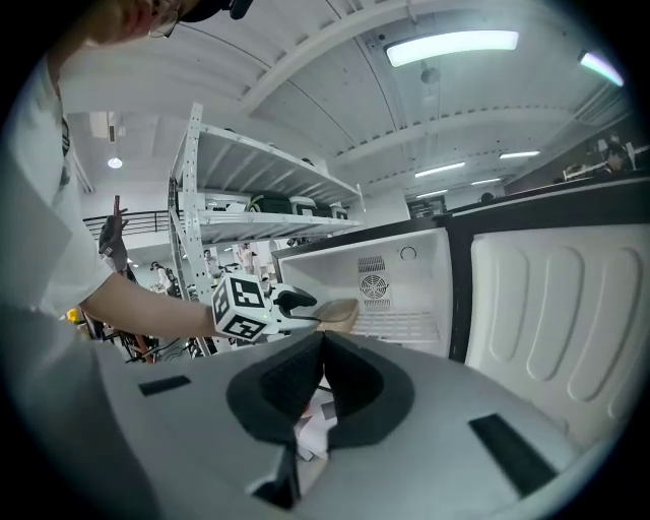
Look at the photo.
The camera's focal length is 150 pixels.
**Question:** Between the spot at pixel 321,156 and the spot at pixel 322,196, what's closest to the camera?
**Answer:** spot at pixel 322,196

**Question:** Between the spot at pixel 255,305 and the spot at pixel 332,206, what's closest to the camera?
**Answer:** spot at pixel 255,305

**Question:** Between the spot at pixel 217,229 and the spot at pixel 211,177, what's closest to the camera?
**Answer:** spot at pixel 217,229

**Question:** camera to the spot at pixel 382,145 distance pls
Use meters. Leave out the unit.
**Answer:** 2.20

**Question:** how far between the spot at pixel 321,156 and the spot at pixel 382,145
Use meters. Leave out the unit.
**Answer:** 1.09

